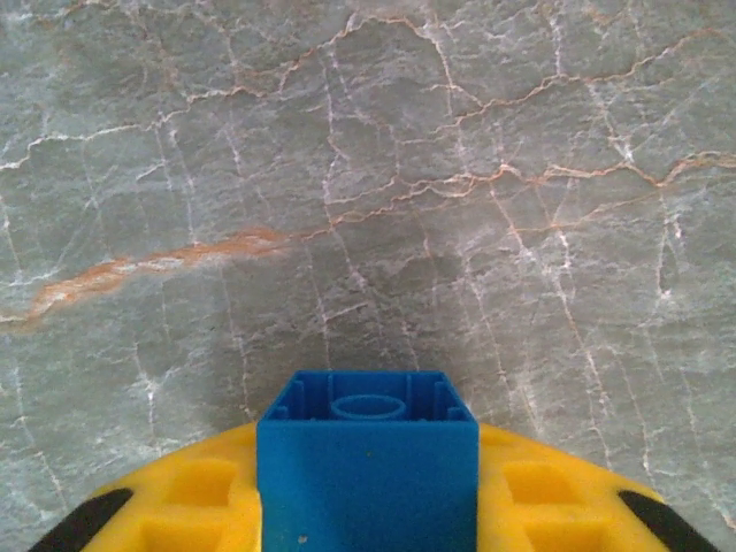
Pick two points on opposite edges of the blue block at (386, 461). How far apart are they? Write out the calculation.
Physical span ≈ 3.1 cm
Edges: (257, 461), (477, 461)
Span in the image = 477 - 257 = 220 px
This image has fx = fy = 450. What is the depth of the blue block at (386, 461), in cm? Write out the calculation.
Depth = focal length * physical span / span in the image = 450 * 3.1 / 220 = 6.3 cm
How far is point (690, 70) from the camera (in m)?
0.094
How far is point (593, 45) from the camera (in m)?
0.093
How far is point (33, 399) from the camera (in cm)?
9.4
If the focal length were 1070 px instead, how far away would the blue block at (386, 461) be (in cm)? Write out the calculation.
Depth = focal length * physical span / span in the image = 1070 * 3.1 / 220 = 15.1 cm
